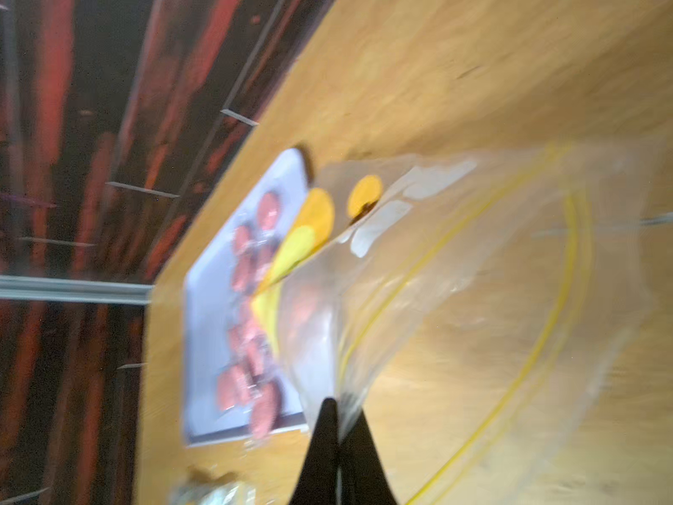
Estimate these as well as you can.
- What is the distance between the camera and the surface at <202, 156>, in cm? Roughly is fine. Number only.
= 52
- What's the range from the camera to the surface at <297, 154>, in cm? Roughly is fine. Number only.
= 33
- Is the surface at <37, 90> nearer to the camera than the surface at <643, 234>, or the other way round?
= surface at <643, 234>
